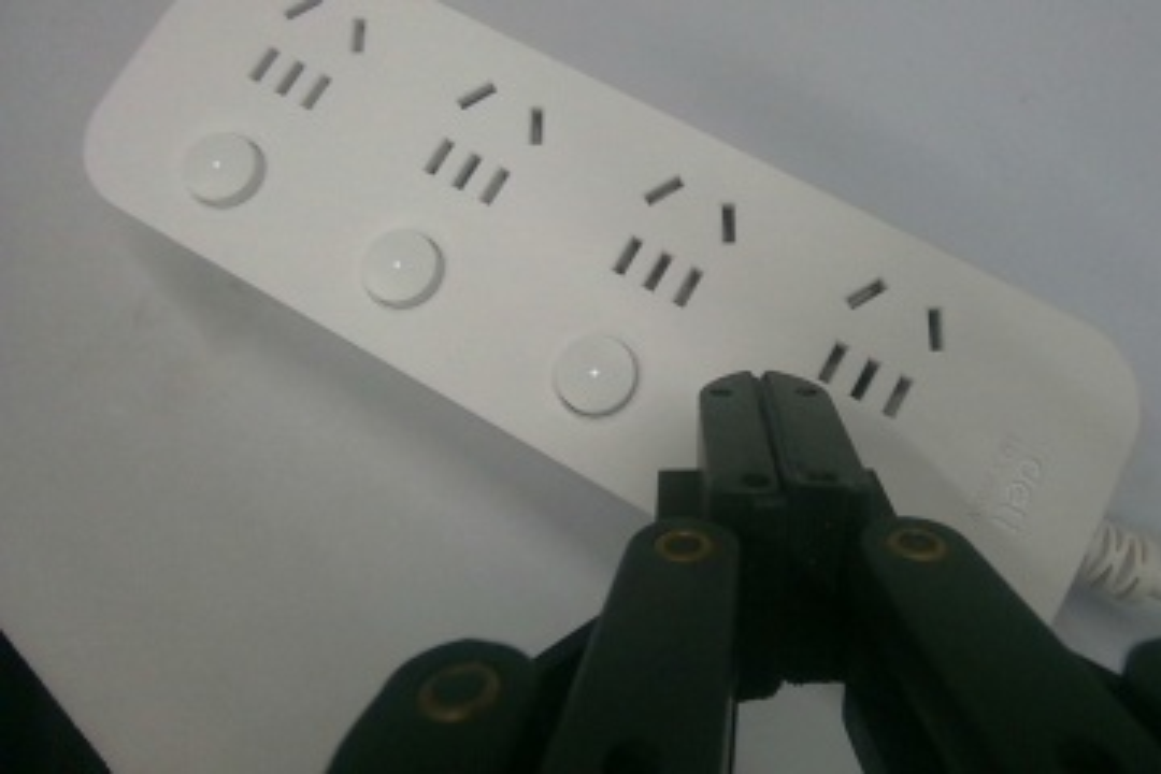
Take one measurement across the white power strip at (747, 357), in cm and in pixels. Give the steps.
True span: about 19.9 cm
Endpoints: (135, 51), (1090, 529)
Apparent span = sqrt((1090 - 135)^2 + (529 - 51)^2) = 1068 px
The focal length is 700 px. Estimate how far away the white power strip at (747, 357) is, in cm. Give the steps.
Distance = focal length * true span / apparent span = 700 * 19.9 / 1068 = 13.0 cm
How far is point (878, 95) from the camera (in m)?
0.165
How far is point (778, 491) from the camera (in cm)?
7.4
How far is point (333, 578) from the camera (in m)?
0.150
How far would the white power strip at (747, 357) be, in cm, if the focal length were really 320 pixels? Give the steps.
Distance = focal length * true span / apparent span = 320 * 19.9 / 1068 = 6.0 cm
